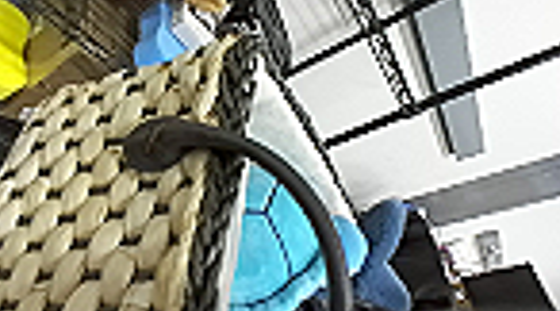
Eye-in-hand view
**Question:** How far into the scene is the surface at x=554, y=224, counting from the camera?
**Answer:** 160.5 centimeters.

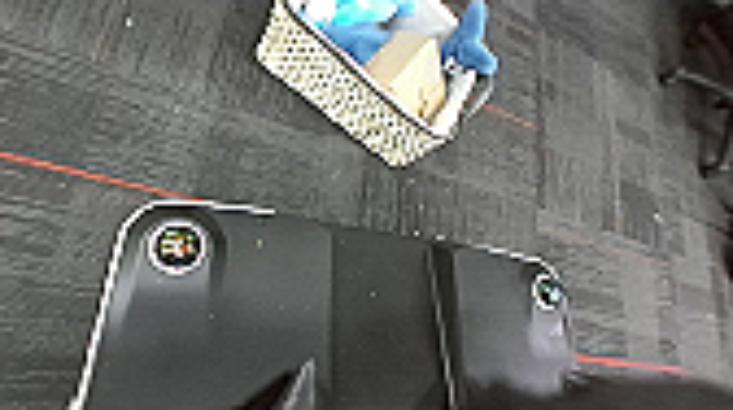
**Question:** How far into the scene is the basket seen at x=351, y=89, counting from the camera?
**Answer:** 72.7 centimeters.

